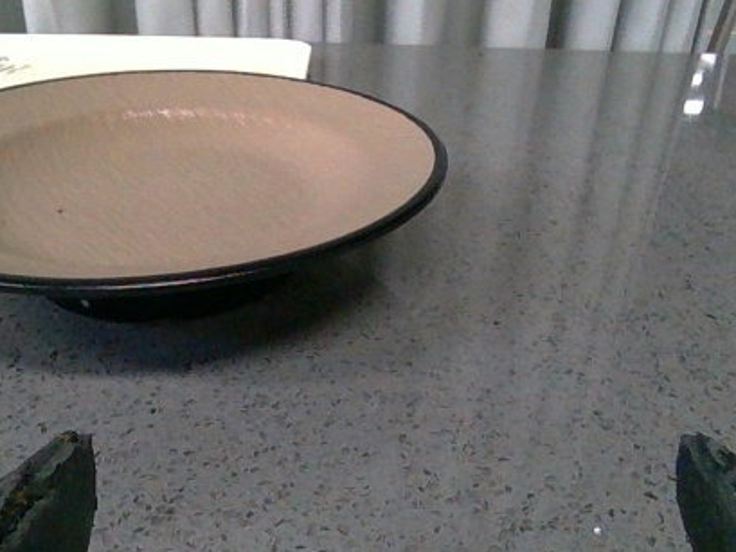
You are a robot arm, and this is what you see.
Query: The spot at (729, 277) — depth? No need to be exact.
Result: approx. 31 cm
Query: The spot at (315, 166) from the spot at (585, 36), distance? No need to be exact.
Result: approx. 49 cm
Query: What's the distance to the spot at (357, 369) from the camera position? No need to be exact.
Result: approx. 24 cm
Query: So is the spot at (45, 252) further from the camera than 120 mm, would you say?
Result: yes
